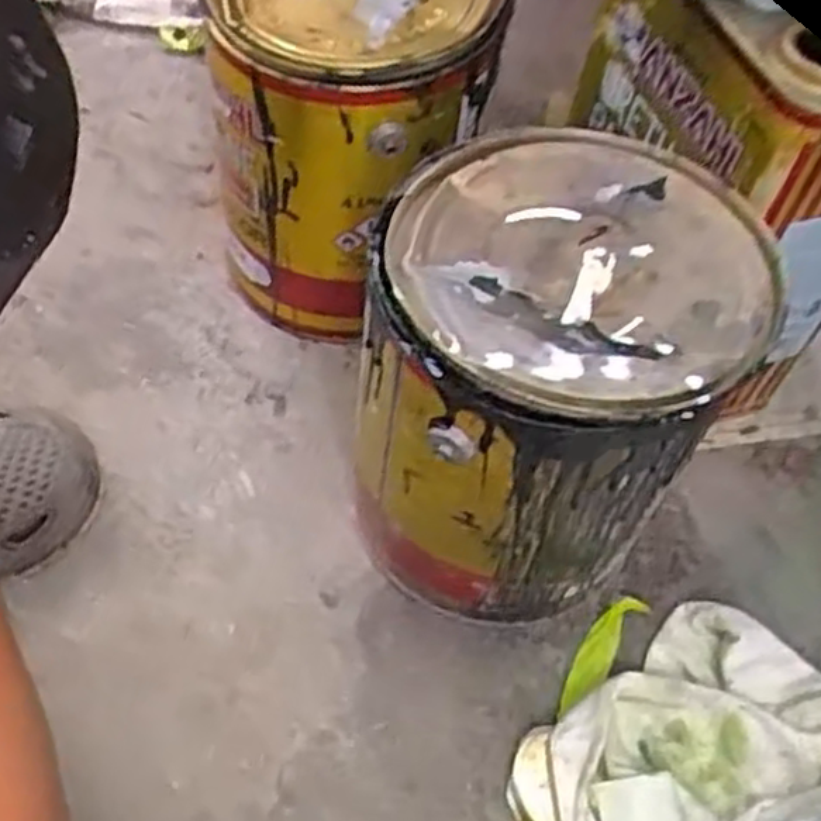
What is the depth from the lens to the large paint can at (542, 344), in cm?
47.3
